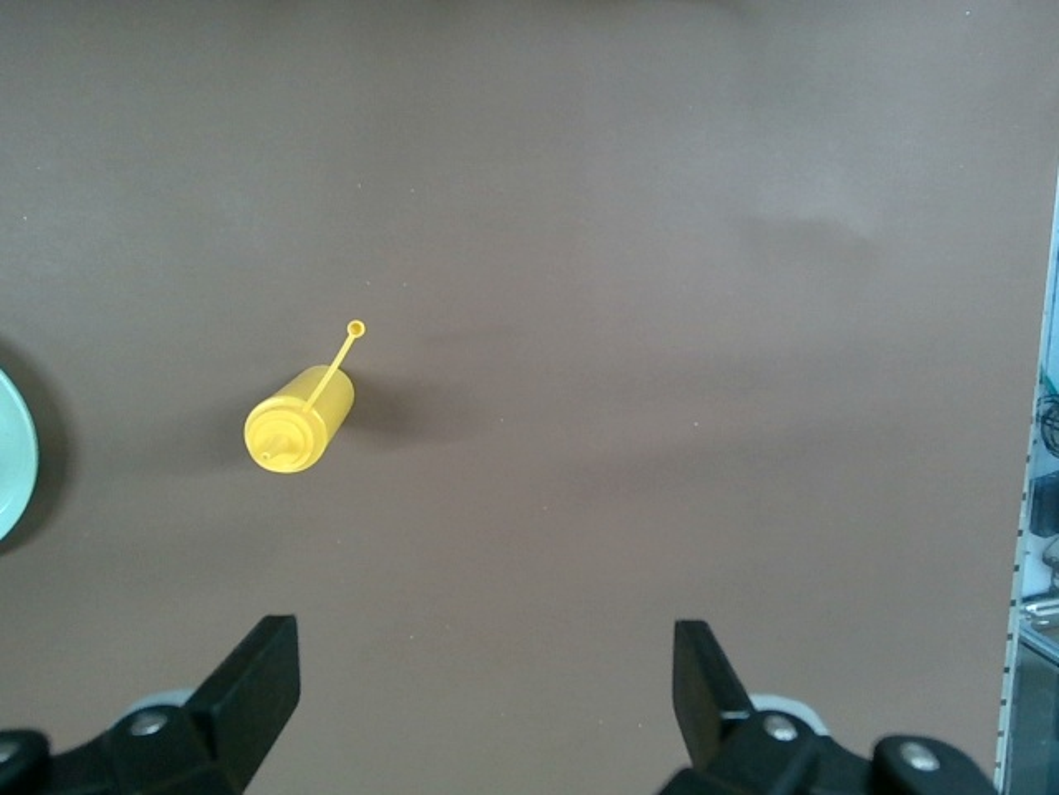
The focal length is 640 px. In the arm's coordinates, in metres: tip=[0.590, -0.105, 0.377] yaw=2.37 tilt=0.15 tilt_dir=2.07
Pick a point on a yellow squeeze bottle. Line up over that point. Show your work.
Yellow squeeze bottle: at (288, 429)
Spot straight below the gripper: (452, 401)
Gap right in the image: about -0.098 m
Gap up in the image: about 0.011 m, ignoring height (the point only appears below the landing spot because of the viewpoint)
Image right, in the arm's axes = (cos(yaw), sin(yaw)) = (cos(2.37), sin(2.37)) = (-0.717, 0.697)
Image up, in the arm's axes = (-sin(yaw), cos(yaw)) = (-0.697, -0.717)
Move = gap right * image right + gap up * image up = -0.098 * (-0.717, 0.697) + 0.011 * (-0.697, -0.717) = (0.063, -0.076) m
Target = tip + move = (0.590, -0.105) + (0.063, -0.076) = (0.653, -0.181) m
Length of the move = sqrt(0.063^2 + (-0.076)^2) = 0.099 m
Already lined up (within 0.02 m)? 0.099 >= 0.02, so no
